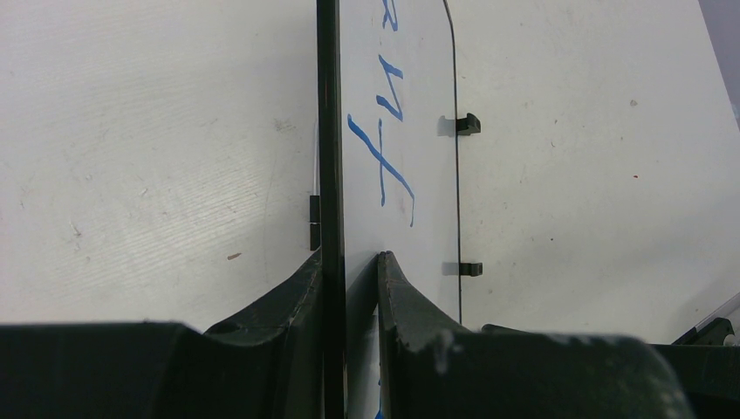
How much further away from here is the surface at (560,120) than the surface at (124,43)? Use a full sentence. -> The front-to-back separation from the surface at (124,43) back to the surface at (560,120) is 137 mm.
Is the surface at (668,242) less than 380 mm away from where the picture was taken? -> No.
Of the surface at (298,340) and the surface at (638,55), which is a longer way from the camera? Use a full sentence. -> In this photo, of the surface at (298,340) and the surface at (638,55), the more distant one is the surface at (638,55).
